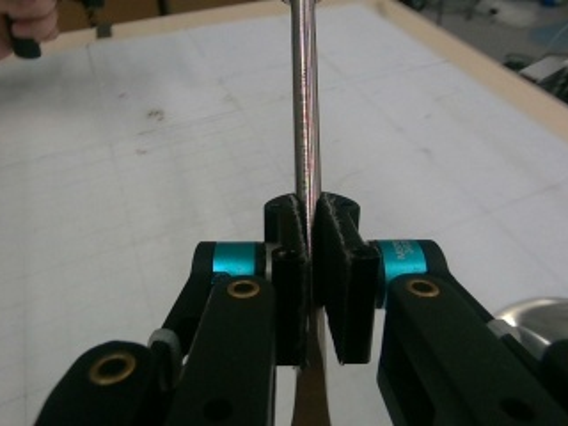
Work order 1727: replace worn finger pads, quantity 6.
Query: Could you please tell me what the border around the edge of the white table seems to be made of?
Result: Light-coloured wood
Query: For this image, determine the depth of the thin metal shaft @ x=304, y=107. Reply in plain English.
Result: It's about 102mm away.
Query: Estimate depth: the surface at x=410, y=338. Reply in plain English.
Result: That's 64mm.
Query: please estimate depth for the surface at x=510, y=94
Reply in plain English.
Result: Looks like 421mm.
Query: Distance between the surface at x=135, y=86 and the thin metal shaft @ x=304, y=107 please
Reply in plain English.
Result: Straight line: 360mm.
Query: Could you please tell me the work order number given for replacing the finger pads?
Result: The work order number is 1727.
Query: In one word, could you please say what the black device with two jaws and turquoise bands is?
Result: Gripper
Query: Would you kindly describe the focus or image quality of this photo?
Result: The image is somewhat soft and grainy, with the background looking blurrier than the gripper.
